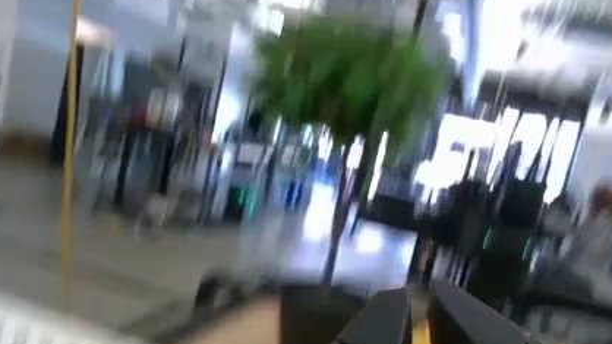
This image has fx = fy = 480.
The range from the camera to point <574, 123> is 150 in.
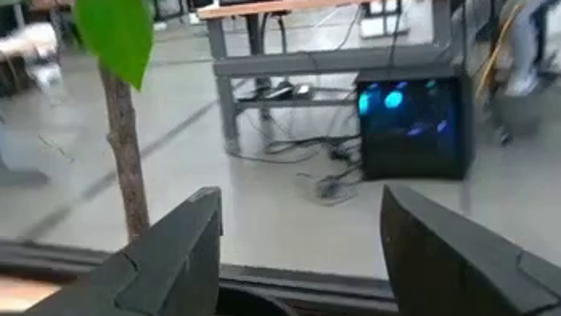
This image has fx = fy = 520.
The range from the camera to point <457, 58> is 86 in.
